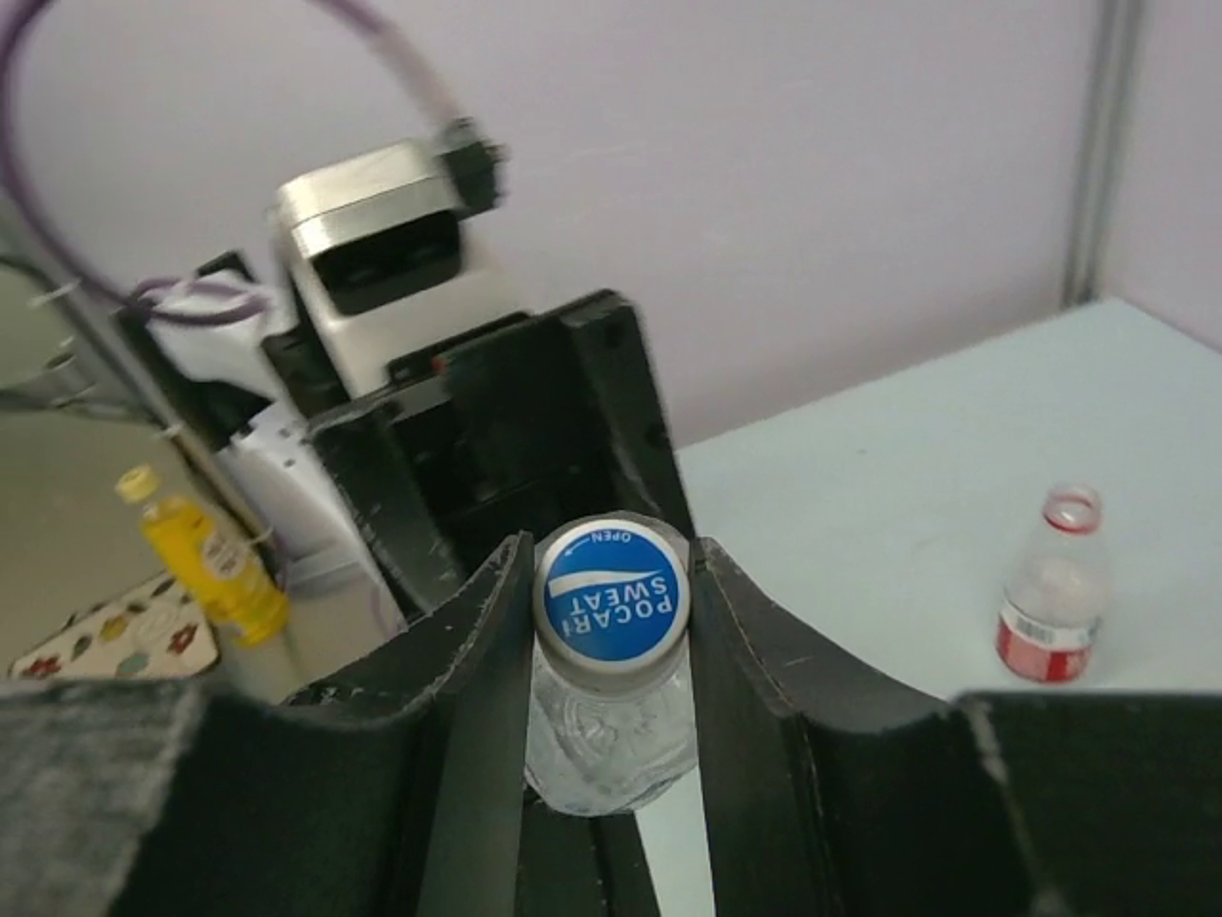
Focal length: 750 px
Given the blue-labelled bottle seen at x=608, y=593 and the red-labelled bottle seen at x=1058, y=591, the farther one from the lens is the red-labelled bottle.
A gripper closing on the red-labelled bottle seen at x=1058, y=591 needs an opening of about 2.4 in.
